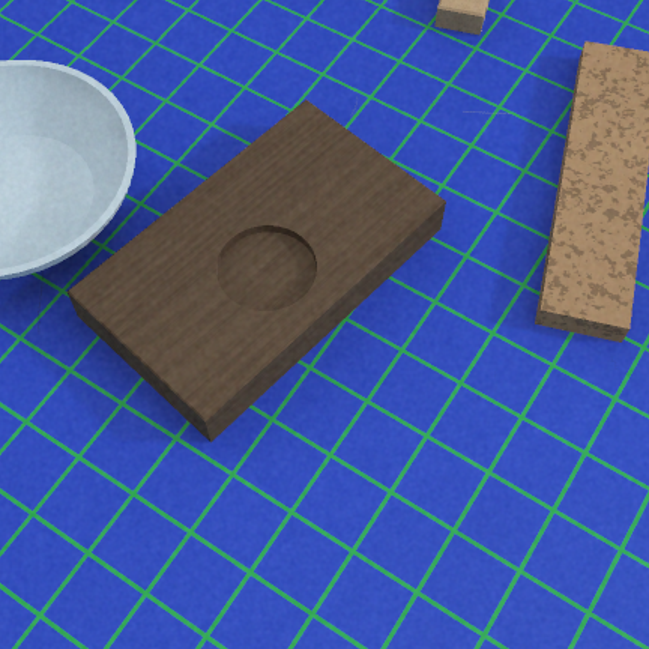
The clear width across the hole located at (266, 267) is 31 mm.
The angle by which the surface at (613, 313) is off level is 0°.
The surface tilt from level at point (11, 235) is 0°.
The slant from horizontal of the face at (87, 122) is 47°.
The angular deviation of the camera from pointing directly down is 29°.
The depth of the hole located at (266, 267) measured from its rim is 4 mm.
